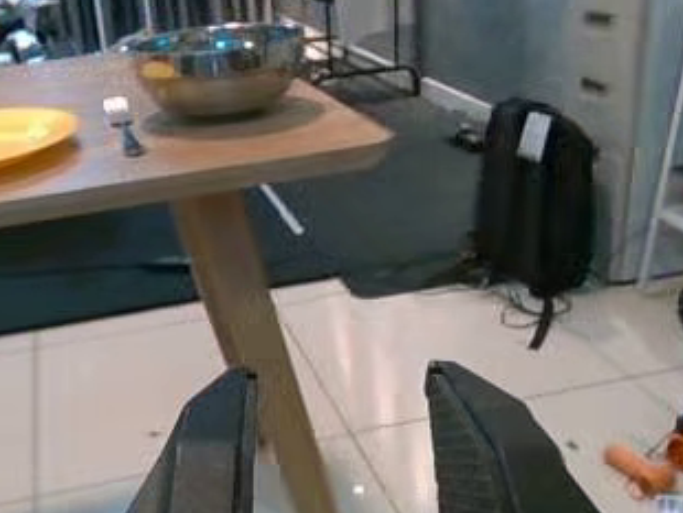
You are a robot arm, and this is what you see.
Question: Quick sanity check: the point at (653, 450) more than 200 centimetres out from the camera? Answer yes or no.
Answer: no

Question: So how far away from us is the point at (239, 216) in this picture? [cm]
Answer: 79.5 centimetres

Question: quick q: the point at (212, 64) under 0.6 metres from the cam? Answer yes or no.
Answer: no

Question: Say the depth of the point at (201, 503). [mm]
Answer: 76 millimetres

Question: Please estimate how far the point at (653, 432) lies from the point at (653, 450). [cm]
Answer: 4.9 centimetres

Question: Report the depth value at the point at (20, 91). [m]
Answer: 0.988 metres

